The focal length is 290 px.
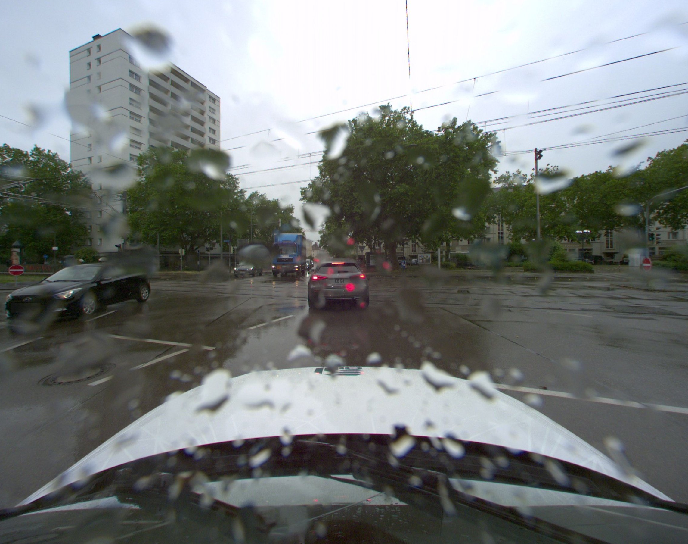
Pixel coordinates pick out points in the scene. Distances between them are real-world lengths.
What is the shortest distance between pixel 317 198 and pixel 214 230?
2435 centimetres

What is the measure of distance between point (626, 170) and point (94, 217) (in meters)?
95.0

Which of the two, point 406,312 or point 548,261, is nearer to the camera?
point 406,312

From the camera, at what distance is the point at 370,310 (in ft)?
26.1

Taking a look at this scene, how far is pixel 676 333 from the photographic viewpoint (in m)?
5.45

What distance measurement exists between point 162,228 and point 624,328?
51.7 metres

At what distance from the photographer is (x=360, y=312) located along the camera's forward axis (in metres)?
7.95

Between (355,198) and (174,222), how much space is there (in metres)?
33.2

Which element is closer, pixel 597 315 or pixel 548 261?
pixel 597 315

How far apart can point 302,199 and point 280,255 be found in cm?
1107

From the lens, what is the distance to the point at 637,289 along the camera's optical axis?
40.8ft

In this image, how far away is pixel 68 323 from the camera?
7.64 m

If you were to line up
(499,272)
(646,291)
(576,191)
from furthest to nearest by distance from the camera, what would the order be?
(576,191), (499,272), (646,291)

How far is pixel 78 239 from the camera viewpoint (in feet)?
175

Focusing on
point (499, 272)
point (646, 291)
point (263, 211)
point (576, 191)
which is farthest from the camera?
point (263, 211)

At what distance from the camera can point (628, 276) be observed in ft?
72.1

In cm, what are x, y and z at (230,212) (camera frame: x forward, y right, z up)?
(5569, -2218, 1149)

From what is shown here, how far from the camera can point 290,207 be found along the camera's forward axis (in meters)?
78.4

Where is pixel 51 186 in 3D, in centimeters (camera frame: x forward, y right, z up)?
(4783, -5050, 1459)

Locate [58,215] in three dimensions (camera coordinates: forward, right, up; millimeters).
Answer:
(49733, -50803, 9909)

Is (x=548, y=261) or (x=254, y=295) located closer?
(x=254, y=295)

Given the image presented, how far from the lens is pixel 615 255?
2689 inches

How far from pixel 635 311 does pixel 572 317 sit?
84.2 inches
